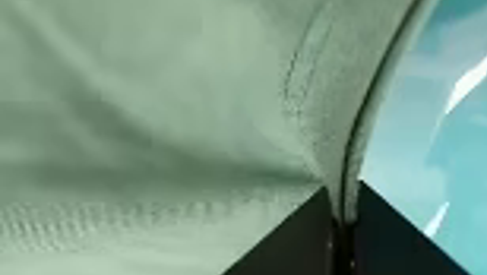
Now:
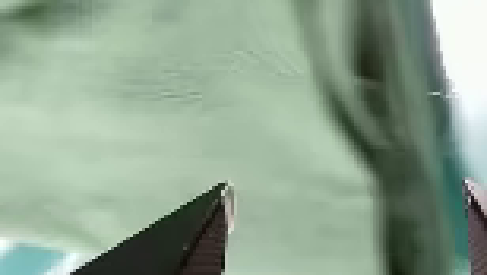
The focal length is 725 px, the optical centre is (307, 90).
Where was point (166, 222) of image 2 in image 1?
on the gripper
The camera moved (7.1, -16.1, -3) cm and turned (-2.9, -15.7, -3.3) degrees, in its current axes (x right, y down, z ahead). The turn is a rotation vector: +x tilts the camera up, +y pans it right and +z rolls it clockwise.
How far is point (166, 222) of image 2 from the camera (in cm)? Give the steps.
In image 1: it moves with the camera, so can't triangulate
Depth by eye: about 14.3 cm
